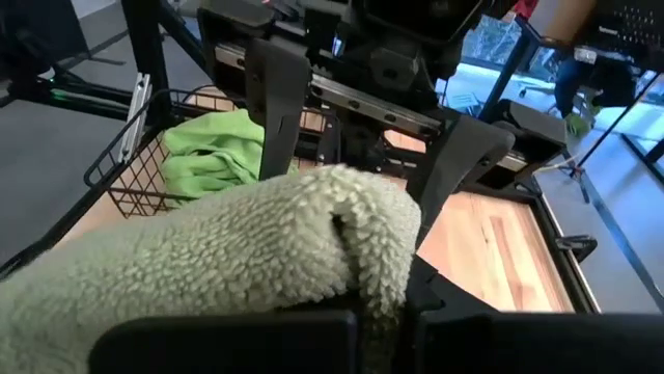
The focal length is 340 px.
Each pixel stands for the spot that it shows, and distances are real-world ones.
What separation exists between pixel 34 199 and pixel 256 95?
182.3cm

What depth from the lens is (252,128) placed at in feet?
1.57

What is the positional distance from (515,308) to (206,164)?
470 mm

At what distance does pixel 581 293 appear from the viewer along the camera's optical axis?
1.644 feet

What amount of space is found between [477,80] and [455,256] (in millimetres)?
3048

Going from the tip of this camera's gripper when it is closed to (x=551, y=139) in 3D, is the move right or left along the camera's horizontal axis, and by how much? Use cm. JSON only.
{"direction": "right", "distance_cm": 8.9}

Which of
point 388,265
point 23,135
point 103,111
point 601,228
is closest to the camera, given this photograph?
point 388,265

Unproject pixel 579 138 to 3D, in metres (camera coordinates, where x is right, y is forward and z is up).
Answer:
(1.936, 2.679, 0.387)

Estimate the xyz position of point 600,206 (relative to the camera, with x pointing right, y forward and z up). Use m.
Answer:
(1.677, 2.134, -0.124)

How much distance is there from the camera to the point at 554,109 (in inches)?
114.01

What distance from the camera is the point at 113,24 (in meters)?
2.75

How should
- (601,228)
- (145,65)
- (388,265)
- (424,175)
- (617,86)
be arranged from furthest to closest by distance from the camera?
(617,86)
(601,228)
(145,65)
(424,175)
(388,265)

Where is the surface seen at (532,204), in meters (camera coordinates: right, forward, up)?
(0.375, 0.646, -0.033)

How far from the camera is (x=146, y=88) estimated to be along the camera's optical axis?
1.829 ft

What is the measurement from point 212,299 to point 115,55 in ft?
9.85

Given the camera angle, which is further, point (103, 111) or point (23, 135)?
point (23, 135)

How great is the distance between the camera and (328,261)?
0.07m

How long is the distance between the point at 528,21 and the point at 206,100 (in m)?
2.17

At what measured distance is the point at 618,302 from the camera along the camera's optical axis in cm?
159.3

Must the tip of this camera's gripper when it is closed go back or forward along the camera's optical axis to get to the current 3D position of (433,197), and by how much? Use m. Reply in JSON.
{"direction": "forward", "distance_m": 0.035}

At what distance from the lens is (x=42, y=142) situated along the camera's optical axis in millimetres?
1705

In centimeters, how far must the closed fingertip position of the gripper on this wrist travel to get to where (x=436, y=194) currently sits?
5.0

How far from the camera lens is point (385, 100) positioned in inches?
6.75

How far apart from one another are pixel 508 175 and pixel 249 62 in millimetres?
147

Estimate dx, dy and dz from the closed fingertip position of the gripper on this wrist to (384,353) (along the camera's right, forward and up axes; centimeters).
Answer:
(-0.1, -4.1, -1.6)

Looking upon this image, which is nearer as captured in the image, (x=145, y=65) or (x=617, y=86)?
(x=145, y=65)

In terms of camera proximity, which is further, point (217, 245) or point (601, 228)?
point (601, 228)
